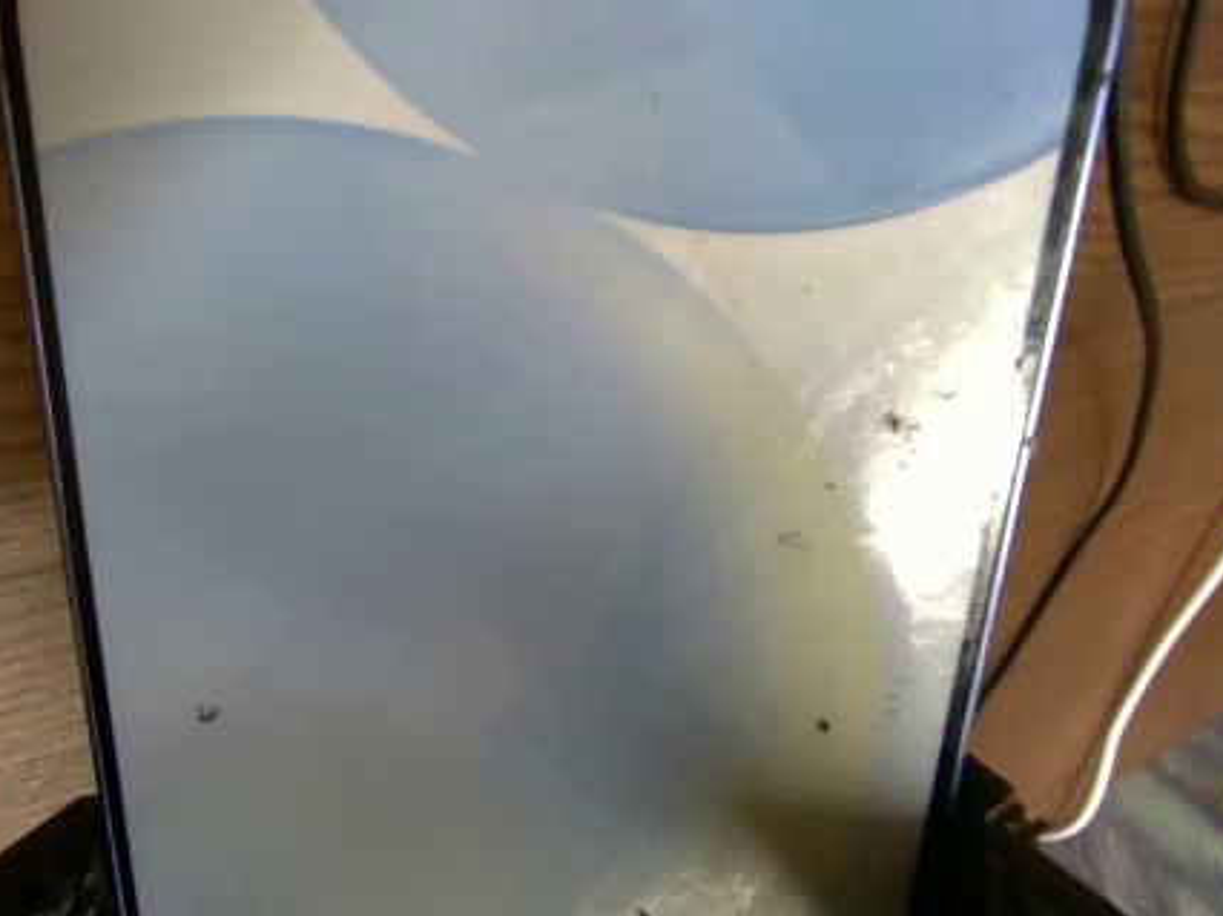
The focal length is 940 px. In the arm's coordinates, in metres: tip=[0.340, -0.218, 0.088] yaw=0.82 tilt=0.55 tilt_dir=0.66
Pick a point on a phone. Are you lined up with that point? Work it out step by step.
Phone: at (546, 291)
Going straight down, the gripper lands at: (472, 849)
Offset right in the image ≈ 0.003 m
Offset up in the image ≈ 0.058 m
Image right, in the arm's axes = (cos(yaw), sin(yaw)) = (cos(0.82), sin(0.82)) = (0.682, 0.731)
Image up, in the arm's axes = (-sin(yaw), cos(yaw)) = (-0.731, 0.682)
Move = offset right * image right + offset up * image up = 0.003 * (0.682, 0.731) + 0.058 * (-0.731, 0.682) = (-0.040, 0.042) m
Goal = tip + move = (0.340, -0.218) + (-0.040, 0.042) = (0.300, -0.176) m
Length of the move = sqrt((-0.040)^2 + 0.042^2) = 0.058 m
Lined up (within 0.02 m)? 0.058 >= 0.02, so no
